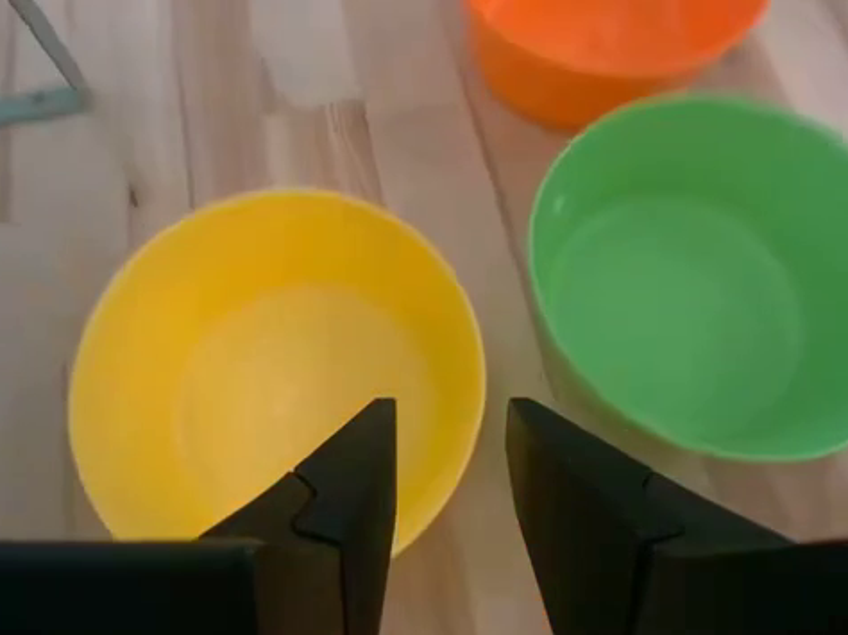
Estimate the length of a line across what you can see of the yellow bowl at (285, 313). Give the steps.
Real span ≈ 12.1 cm
Edge pixels: (77, 357), (483, 379)
Span in pixels = √((483 − 77)² + (379 − 357)²) = 407 px
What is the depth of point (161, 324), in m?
0.20
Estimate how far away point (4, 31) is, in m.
0.28
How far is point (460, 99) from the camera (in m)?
0.25
